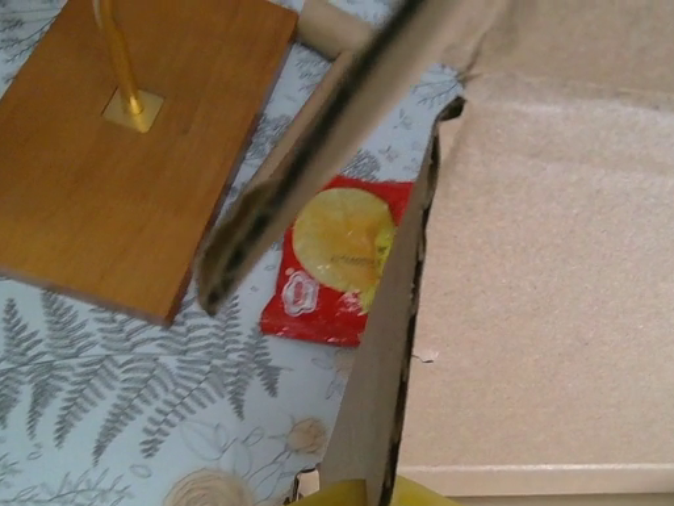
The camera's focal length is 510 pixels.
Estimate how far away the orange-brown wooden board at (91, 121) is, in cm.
25.9
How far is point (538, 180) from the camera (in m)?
0.101
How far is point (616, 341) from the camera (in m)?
0.155
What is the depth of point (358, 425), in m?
0.100
